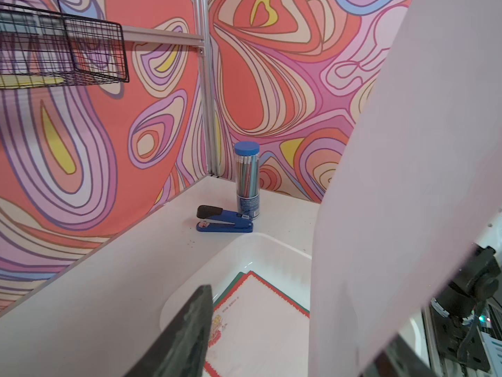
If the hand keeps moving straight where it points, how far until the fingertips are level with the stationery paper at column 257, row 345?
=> About 155 mm along the axis.
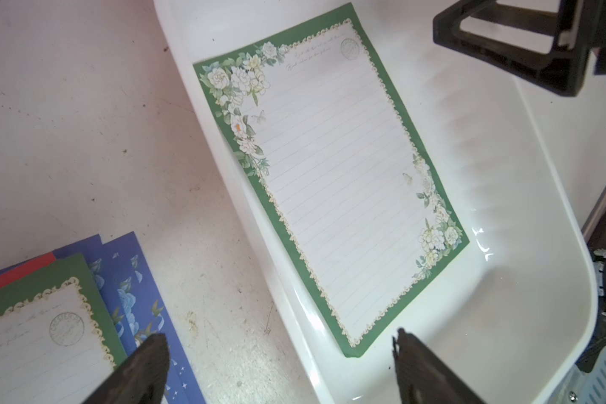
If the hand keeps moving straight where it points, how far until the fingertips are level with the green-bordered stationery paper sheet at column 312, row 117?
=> About 183 mm along the axis.
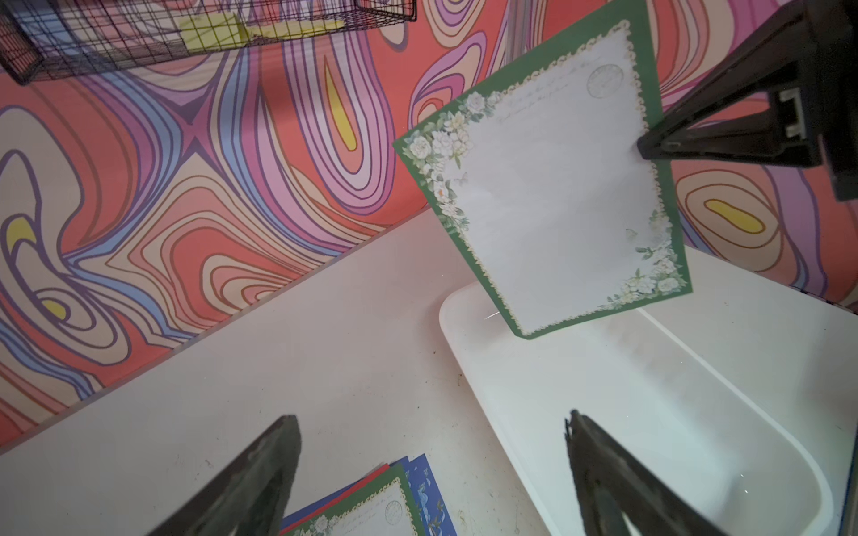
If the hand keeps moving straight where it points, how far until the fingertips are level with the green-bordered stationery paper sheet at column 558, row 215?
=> About 176 mm along the axis.
